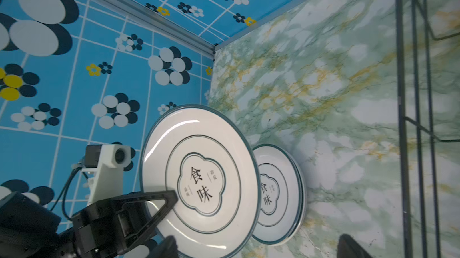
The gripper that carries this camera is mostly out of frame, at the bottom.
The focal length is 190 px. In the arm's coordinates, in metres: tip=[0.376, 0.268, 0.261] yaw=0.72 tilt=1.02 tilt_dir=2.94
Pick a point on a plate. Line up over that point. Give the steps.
Plate: at (198, 160)
Spot straight below the gripper: (380, 216)
Gap right in the image ≈ -0.140 m
Gap up in the image ≈ 0.063 m
Image right, in the arm's axes = (cos(yaw), sin(yaw)) = (cos(0.72), sin(0.72)) = (0.752, 0.659)
Image up, in the arm's axes = (-sin(yaw), cos(yaw)) = (-0.659, 0.752)
Move = gap right · image right + gap up · image up = -0.140 · (0.752, 0.659) + 0.063 · (-0.659, 0.752) = (-0.147, -0.045) m
Goal = tip + move = (0.376, 0.268) + (-0.147, -0.045) = (0.229, 0.223) m
Distance to move = √((-0.147)² + (-0.045)²) = 0.154 m
Lined up before the move (within 0.02 m)? 0.154 ≥ 0.02, so no
